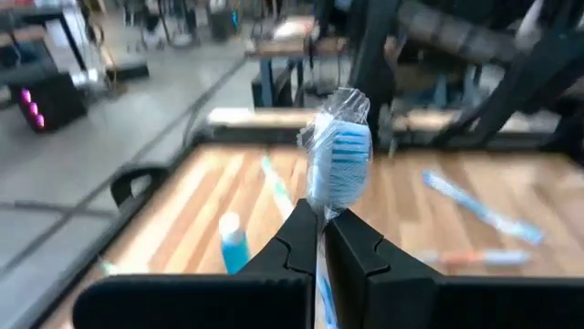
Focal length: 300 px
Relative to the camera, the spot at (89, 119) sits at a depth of 3.151 metres.
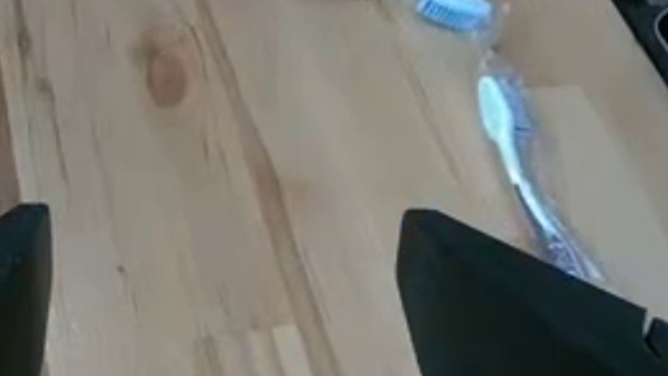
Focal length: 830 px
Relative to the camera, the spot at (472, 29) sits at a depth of 0.406 metres.
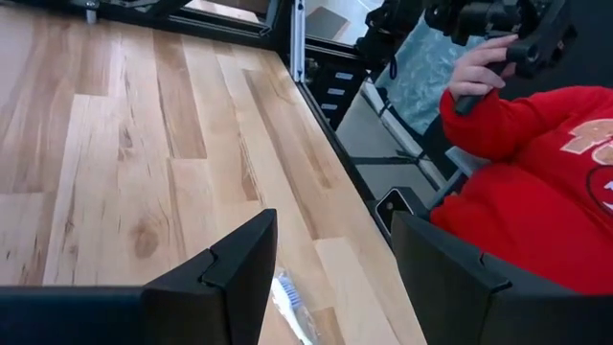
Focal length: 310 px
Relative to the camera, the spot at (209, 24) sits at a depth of 0.558 metres.
